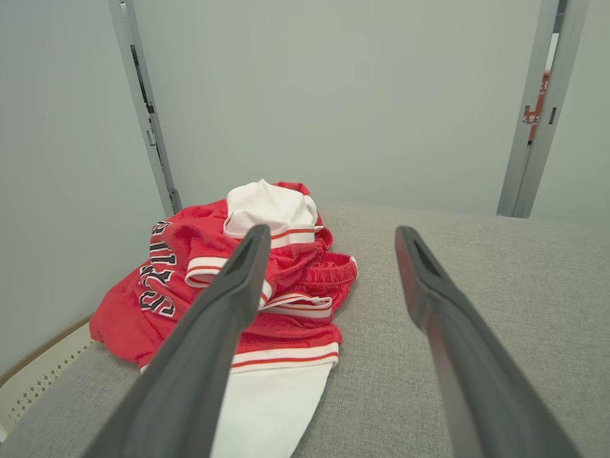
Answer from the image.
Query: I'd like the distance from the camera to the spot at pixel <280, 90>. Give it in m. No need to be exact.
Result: It's 0.77 meters away.
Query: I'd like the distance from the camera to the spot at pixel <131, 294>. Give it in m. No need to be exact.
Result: It's 0.33 meters away.
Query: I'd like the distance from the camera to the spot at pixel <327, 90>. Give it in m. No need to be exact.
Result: It's 0.73 meters away.
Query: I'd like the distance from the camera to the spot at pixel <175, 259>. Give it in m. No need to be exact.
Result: It's 0.31 meters away.
